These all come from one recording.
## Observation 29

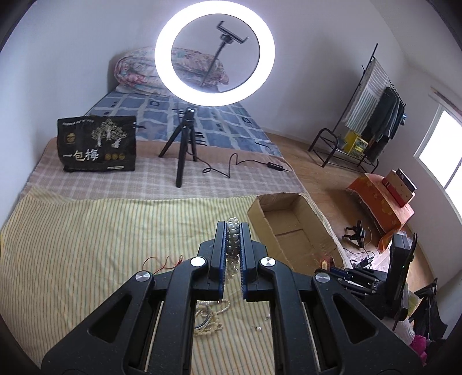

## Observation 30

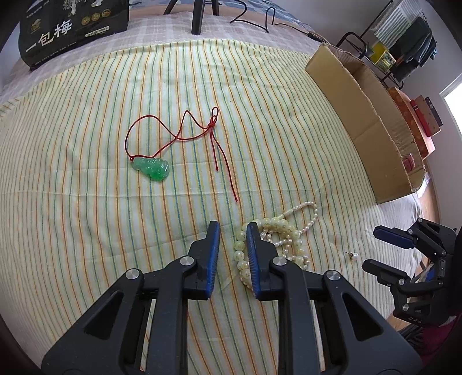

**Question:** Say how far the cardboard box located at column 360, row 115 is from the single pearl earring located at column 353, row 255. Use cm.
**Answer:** 17.3

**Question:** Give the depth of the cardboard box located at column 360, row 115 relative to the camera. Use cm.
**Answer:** 17.6

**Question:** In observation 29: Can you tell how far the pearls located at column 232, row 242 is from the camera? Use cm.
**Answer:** 10.8

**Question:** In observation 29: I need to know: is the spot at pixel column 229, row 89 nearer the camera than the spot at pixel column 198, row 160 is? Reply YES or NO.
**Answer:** YES.

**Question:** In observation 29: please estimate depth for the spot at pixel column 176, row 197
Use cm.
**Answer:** 42.2

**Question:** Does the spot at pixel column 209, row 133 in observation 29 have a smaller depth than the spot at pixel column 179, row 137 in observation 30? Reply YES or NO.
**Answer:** NO.

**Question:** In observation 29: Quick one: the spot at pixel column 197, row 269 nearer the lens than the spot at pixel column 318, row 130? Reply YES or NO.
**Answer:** YES.

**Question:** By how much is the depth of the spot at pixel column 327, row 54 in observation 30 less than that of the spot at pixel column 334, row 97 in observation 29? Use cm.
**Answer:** 158.5

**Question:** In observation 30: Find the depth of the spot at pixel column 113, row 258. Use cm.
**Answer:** 9.7

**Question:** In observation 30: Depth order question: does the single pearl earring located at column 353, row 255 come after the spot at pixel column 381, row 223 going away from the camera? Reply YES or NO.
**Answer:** NO.

